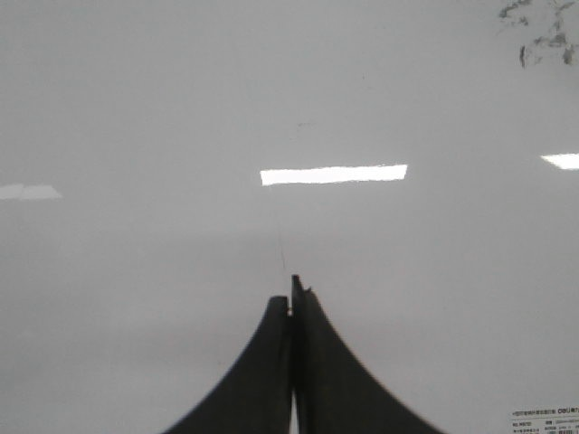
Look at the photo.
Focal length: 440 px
For this image, determine the depth of the spot at <345, 134>. Reply in plain English. The camera is separated from the spot at <345, 134> by 31.9cm.
From the camera, how far is the spot at <283, 178>? Reply in plain English. The spot at <283, 178> has a depth from the camera of 32.0cm.
What's the range from the camera to the spot at <132, 63>? Reply in plain English. The distance from the camera to the spot at <132, 63> is 32.2cm.
The spot at <30, 93> is how far from the camera? Reply in plain English. The distance between the lens and the spot at <30, 93> is 32.6cm.
i need the depth for the spot at <156, 18>
Reply in plain English. The distance from the camera to the spot at <156, 18> is 32.1cm.
Camera-to-spot at <397, 303> range? Reply in plain English. The spot at <397, 303> lies at roughly 32.0cm from the camera.
Compute the depth of the spot at <288, 319> in camera coordinates. Reply in plain English. Looking through the camera, the spot at <288, 319> is about 9.8cm away.
